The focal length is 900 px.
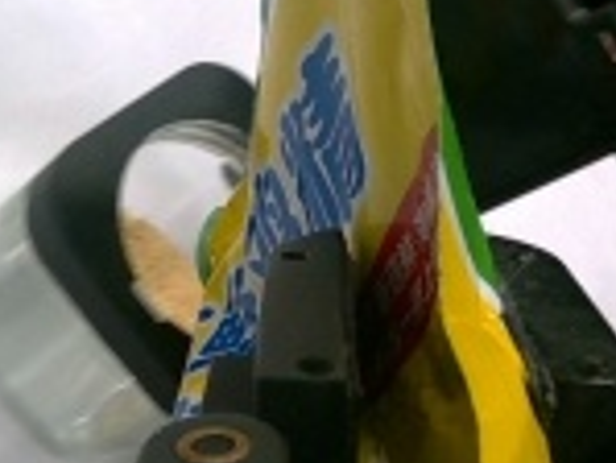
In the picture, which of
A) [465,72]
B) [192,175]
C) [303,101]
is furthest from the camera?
[192,175]

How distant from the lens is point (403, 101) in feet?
0.318

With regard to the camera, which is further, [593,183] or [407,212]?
[593,183]

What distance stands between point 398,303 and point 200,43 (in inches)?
10.23

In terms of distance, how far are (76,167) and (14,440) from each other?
95 millimetres

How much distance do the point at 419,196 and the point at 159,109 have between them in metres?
0.132

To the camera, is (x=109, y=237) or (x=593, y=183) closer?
(x=109, y=237)

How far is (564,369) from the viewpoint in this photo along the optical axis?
0.080 metres

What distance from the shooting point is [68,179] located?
0.194 m

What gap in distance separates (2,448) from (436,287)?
196 millimetres

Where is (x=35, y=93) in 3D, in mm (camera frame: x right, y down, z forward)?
(-86, -43, 287)

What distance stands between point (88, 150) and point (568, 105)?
10.9 centimetres

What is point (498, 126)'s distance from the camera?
0.219m

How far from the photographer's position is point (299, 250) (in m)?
0.109

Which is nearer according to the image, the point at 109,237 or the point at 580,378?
the point at 580,378

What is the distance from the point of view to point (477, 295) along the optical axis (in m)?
0.084

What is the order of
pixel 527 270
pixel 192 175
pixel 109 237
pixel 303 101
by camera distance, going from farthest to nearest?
pixel 192 175, pixel 109 237, pixel 303 101, pixel 527 270

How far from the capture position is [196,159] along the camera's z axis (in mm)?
321

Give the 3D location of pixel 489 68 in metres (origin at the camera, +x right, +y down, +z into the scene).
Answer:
(0.043, -0.038, 0.213)

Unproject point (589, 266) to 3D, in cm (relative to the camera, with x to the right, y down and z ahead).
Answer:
(14.4, 1.8, 45.7)

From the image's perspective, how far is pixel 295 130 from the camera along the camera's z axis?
138mm

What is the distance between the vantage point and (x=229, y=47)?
347mm
